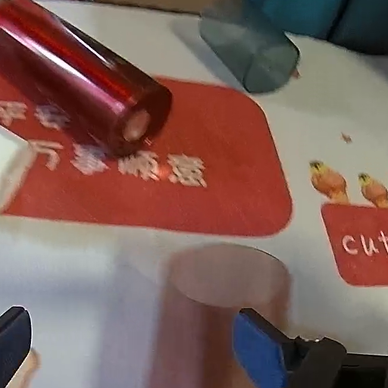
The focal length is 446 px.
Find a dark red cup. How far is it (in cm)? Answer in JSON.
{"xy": [77, 76], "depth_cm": 30.1}
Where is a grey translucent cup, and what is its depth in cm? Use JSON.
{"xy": [251, 45], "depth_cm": 37.1}
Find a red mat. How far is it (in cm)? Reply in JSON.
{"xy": [137, 175], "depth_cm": 31.6}
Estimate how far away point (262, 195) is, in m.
0.32
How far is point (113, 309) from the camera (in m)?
0.25
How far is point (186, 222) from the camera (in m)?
0.29
